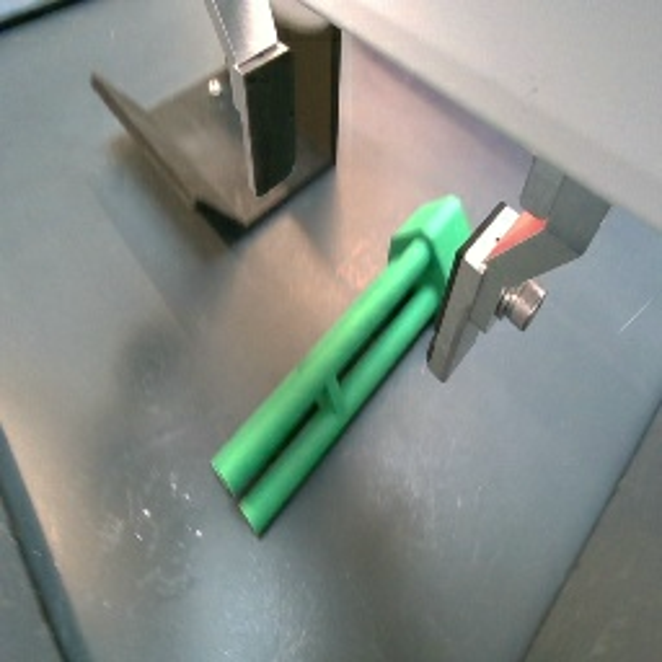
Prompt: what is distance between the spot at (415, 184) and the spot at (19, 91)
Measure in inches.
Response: about 12.0 inches

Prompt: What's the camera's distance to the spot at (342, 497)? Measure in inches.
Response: about 6.9 inches

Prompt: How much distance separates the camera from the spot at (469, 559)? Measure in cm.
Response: about 16.6 centimeters

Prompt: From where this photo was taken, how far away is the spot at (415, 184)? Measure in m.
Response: about 0.268 meters

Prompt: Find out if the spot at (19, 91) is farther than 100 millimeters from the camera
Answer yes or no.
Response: yes

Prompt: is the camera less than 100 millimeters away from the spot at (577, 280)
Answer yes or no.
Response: no

